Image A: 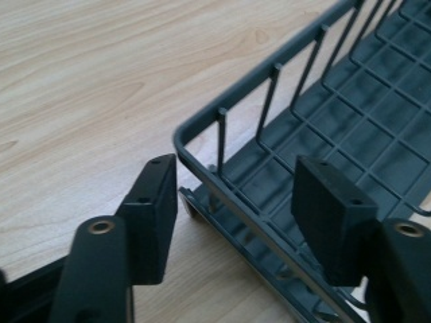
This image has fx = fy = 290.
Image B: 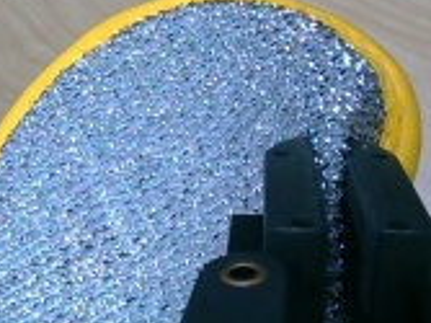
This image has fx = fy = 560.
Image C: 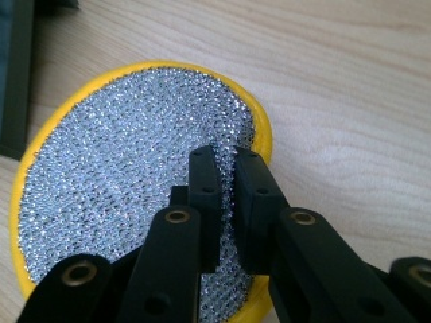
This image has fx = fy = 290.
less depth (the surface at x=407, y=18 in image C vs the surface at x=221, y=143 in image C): The surface at x=221, y=143 in image C.
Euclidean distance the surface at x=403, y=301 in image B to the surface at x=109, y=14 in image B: 36.6 centimetres.
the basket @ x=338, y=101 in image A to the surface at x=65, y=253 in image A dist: 21.0 centimetres.
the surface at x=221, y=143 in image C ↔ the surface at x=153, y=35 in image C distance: 8.8 centimetres.
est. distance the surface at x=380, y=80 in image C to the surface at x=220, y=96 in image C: 8.2 centimetres.
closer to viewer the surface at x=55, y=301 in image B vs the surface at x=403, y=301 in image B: The surface at x=403, y=301 in image B.
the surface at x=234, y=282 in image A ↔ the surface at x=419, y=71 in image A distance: 21.0 centimetres.
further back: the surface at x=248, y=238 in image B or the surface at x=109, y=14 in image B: The surface at x=109, y=14 in image B.
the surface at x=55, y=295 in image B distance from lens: 11.8 centimetres.
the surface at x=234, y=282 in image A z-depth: 16.8 centimetres.
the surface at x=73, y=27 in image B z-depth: 40.6 centimetres.
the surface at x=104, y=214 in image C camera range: 9.6 centimetres.
